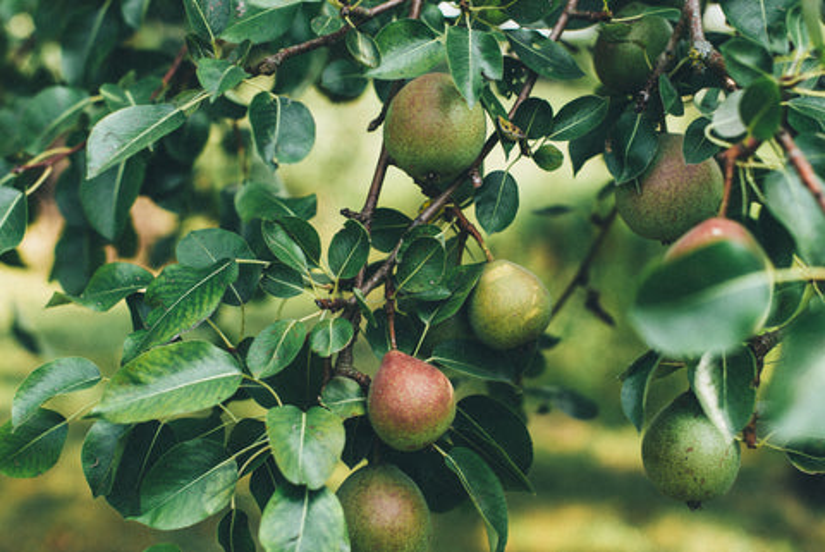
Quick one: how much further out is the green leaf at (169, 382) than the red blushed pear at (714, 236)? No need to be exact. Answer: About 93 millimeters
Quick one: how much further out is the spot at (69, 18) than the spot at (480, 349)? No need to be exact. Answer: About 248 millimeters
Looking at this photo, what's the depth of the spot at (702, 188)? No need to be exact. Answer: About 660 millimeters
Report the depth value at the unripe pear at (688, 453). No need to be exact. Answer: About 656 millimeters
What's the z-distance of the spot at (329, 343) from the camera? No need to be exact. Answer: About 620 millimeters
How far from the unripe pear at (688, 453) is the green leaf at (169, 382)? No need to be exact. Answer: About 321 millimeters
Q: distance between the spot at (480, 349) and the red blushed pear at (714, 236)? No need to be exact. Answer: About 227 millimeters
